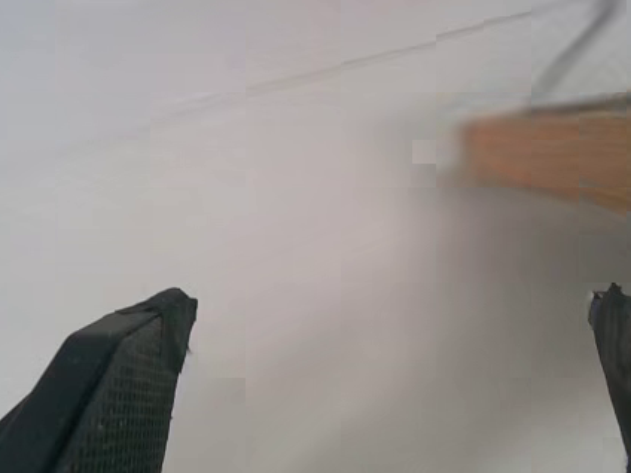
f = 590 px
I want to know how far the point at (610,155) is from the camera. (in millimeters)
~150 mm
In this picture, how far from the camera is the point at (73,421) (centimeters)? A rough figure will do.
~6 cm
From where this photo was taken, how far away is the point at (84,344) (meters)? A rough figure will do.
~0.08 m
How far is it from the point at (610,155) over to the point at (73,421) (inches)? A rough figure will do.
~6 in
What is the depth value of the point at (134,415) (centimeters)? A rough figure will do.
~8 cm
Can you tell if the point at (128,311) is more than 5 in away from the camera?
no
